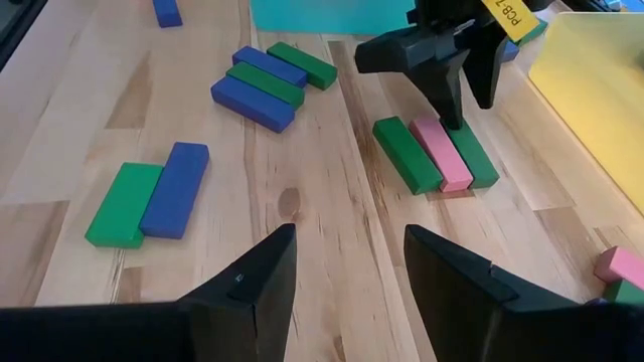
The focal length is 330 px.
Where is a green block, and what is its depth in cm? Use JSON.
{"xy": [113, 231], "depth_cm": 20.5}
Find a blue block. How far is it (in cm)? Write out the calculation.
Location: (166, 216)
Endpoints: (157, 184), (195, 197)
Size in pixels = √((195 − 157)² + (197 − 184)²) = 40 px
Actual size ≈ 2.8 cm
Depth = focal length × actual size ÷ size in pixels = 330 × 2.8 ÷ 40 = 23.1 cm
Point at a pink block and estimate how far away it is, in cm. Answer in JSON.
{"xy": [426, 129], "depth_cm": 29.0}
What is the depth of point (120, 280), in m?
0.20
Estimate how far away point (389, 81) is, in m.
0.35
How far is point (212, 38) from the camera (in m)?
0.36
